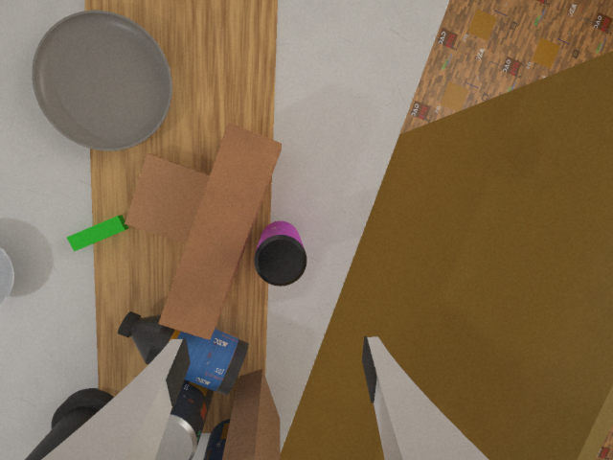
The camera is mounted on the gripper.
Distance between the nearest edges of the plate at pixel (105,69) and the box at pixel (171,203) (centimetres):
1.4
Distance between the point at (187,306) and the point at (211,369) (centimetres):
8.8
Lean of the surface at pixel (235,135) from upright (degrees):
90
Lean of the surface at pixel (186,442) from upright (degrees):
89
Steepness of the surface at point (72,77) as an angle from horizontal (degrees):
0
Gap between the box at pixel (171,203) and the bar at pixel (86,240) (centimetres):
0.6
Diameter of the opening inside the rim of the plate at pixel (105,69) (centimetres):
15.5
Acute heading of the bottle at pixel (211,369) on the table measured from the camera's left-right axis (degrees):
26
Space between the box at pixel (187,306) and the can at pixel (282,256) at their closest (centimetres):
1.4
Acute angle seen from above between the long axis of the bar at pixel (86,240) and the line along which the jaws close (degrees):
23
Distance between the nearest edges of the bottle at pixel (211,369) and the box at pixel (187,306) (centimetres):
0.4
